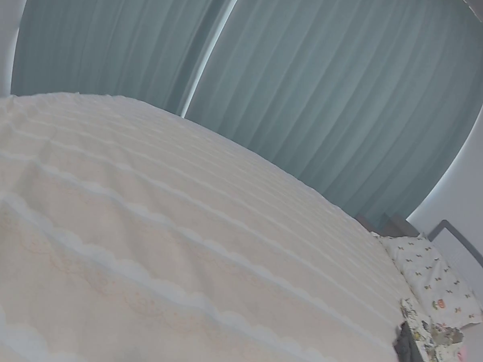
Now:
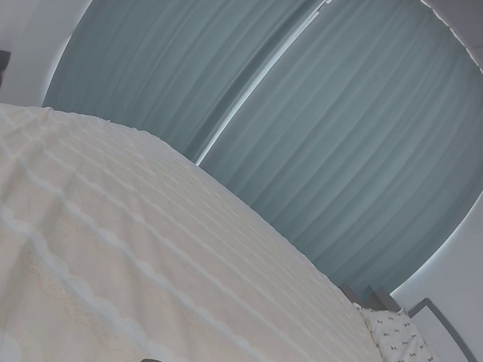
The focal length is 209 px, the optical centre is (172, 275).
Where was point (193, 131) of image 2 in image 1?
[169, 86]
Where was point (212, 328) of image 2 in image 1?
[226, 259]
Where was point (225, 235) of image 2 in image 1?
[223, 173]
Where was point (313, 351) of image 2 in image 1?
[341, 278]
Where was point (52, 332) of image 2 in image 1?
[39, 287]
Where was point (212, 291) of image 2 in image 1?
[219, 224]
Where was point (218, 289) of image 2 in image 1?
[226, 221]
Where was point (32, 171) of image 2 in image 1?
[3, 148]
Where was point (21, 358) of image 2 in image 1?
[7, 320]
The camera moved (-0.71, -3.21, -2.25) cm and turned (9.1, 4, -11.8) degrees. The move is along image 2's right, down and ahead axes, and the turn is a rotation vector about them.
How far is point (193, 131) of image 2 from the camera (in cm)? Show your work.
In image 1: (169, 86)
Lens distortion: too large to triangulate
Depth ≈ 118.8 cm
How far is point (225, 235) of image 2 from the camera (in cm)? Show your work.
In image 1: (223, 173)
Lens distortion: too large to triangulate
Depth ≈ 45.7 cm
